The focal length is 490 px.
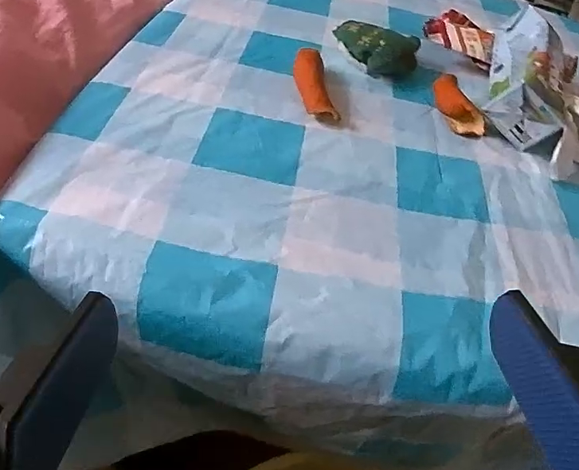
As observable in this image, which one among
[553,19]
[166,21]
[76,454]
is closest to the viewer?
[76,454]

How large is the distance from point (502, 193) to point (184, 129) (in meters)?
0.191

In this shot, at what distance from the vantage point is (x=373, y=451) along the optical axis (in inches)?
10.25

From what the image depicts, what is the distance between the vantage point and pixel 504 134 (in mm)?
307

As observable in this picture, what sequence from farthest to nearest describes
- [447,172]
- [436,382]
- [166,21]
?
1. [166,21]
2. [447,172]
3. [436,382]

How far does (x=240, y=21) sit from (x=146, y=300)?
0.844 ft

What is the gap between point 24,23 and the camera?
0.262 metres

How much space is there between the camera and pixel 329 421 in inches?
8.97

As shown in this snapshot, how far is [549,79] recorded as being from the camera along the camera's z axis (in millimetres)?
280

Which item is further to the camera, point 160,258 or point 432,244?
point 432,244

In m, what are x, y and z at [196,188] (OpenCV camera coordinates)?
(-0.046, -0.023, 0.240)

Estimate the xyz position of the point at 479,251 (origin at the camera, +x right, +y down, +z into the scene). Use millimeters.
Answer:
(97, 11, 240)

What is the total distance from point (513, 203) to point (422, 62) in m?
0.155

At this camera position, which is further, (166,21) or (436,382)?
(166,21)

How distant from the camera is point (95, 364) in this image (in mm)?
100

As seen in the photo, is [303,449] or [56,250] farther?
[303,449]

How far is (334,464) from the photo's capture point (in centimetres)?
36.0

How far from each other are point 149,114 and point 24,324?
0.452 feet

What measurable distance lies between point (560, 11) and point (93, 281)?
1.488 metres

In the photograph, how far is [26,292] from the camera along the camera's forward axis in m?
0.217

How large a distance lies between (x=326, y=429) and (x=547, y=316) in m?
0.124

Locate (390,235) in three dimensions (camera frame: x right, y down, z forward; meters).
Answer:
(0.050, 0.001, 0.240)

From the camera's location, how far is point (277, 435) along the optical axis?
11.30 inches
